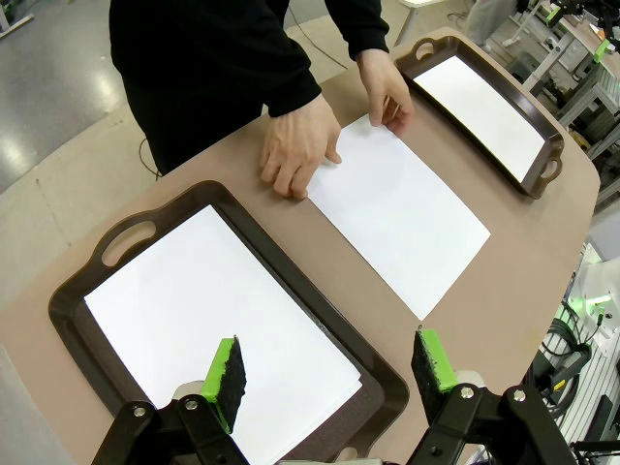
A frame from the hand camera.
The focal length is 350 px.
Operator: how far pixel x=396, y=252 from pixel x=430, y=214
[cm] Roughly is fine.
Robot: approx 10cm
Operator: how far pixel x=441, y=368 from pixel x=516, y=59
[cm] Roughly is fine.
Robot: approx 241cm
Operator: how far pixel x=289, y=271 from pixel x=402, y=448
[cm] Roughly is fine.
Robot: approx 28cm
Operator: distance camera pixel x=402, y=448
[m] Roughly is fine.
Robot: Pixel x=402, y=448 sits about 0.40m away.
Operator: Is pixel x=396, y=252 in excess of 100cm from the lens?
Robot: nope
